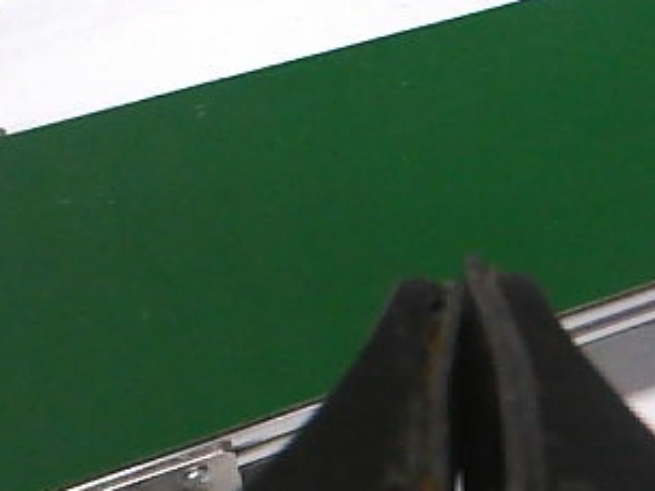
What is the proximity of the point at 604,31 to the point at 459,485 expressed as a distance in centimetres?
33.7

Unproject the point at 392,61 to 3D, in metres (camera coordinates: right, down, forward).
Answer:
(0.025, -0.073, 0.421)

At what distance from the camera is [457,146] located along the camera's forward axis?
391mm

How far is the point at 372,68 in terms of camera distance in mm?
419

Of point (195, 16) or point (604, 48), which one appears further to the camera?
point (195, 16)

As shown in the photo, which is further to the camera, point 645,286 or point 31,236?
point 31,236

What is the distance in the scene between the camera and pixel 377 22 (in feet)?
1.75

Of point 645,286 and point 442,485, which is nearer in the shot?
point 442,485

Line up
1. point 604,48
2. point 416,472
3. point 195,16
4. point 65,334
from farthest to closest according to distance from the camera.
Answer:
point 195,16 → point 604,48 → point 65,334 → point 416,472

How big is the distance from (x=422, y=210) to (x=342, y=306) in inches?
1.83

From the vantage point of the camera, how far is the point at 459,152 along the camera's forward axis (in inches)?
15.35

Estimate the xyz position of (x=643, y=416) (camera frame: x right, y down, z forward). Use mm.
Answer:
(117, 63, 395)

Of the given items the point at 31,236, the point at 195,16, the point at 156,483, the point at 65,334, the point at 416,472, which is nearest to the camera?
the point at 416,472

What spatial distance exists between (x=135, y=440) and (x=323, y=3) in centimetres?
28.3

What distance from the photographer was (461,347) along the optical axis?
11.4cm

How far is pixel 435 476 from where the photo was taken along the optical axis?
80mm

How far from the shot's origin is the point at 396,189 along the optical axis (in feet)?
1.26

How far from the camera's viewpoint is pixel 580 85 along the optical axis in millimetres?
403

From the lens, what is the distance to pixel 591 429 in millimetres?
85

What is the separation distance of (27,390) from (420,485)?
0.29 metres

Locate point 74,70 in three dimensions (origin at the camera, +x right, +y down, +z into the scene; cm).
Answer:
(-12.3, -8.6, 53.2)

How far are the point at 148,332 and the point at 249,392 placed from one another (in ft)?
0.14

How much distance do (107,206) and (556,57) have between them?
0.18m
